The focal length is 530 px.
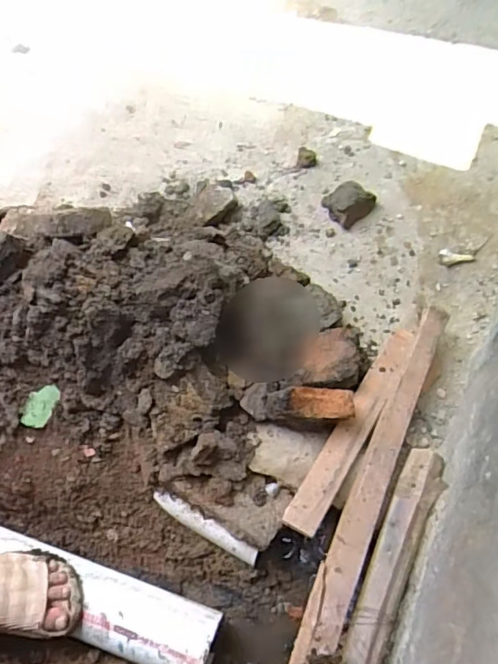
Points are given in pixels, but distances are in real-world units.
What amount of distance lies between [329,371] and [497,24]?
3.672 ft

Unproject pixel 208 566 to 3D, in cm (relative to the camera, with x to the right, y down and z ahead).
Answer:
(-7.6, 43.6, 98.9)

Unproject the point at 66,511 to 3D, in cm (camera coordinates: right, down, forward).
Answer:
(-35.4, 34.7, 102.9)

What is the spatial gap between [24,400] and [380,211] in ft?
2.756

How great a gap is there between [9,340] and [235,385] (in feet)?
1.342

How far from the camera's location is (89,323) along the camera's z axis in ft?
2.987

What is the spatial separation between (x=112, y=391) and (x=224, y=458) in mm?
238

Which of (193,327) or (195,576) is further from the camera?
(195,576)

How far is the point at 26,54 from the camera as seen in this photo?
1562mm

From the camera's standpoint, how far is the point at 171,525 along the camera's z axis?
3.266ft

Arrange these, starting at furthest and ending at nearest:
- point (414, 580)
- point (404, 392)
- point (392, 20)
point (392, 20), point (404, 392), point (414, 580)

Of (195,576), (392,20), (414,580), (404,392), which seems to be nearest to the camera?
(414,580)

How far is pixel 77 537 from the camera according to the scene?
1.040m

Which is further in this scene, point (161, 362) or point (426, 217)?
point (426, 217)

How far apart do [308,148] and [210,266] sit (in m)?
0.545

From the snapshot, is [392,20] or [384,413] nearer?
[384,413]

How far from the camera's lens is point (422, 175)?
124.5 centimetres

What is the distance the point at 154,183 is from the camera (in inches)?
50.27

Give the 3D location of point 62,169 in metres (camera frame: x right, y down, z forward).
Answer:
(-0.450, -0.393, 1.281)

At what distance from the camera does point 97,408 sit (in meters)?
0.964

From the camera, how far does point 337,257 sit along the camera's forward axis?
1152 mm

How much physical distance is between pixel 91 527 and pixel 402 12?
64.64 inches

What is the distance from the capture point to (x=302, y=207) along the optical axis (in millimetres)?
1234
